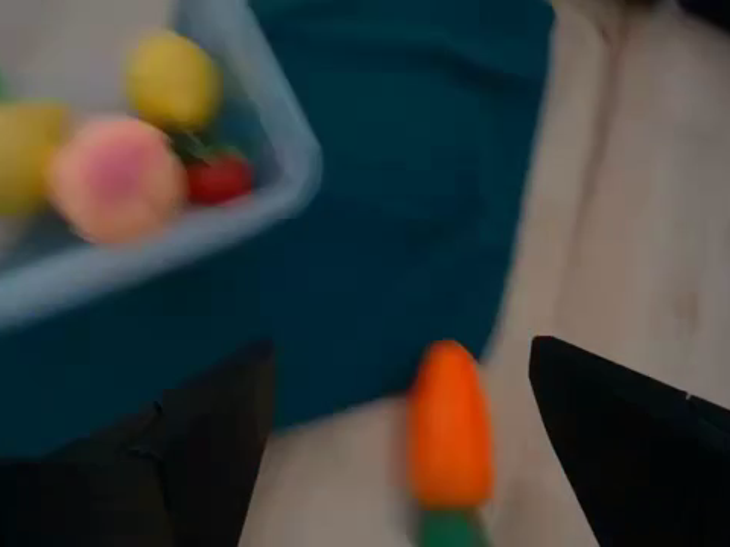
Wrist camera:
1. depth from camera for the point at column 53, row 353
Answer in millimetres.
The camera is 212 millimetres from the point at column 53, row 353.
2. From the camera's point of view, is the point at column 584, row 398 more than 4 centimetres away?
yes
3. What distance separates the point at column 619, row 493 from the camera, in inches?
3.0 inches from the camera.
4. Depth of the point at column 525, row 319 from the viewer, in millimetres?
It's 280 millimetres away.
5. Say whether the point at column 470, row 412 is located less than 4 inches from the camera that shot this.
no
